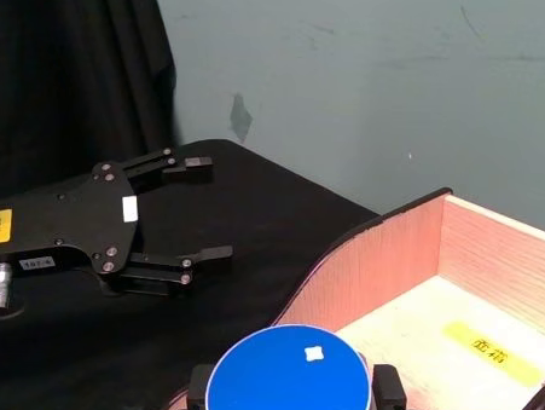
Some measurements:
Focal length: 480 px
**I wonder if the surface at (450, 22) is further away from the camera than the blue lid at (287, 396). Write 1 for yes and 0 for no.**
1

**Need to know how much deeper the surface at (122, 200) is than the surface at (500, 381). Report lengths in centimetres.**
7.6 cm.

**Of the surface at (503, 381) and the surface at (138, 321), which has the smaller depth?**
The surface at (503, 381).

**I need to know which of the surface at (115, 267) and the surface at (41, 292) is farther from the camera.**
The surface at (41, 292).

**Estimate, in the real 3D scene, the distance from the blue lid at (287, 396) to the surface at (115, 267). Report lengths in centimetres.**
15.6 cm.

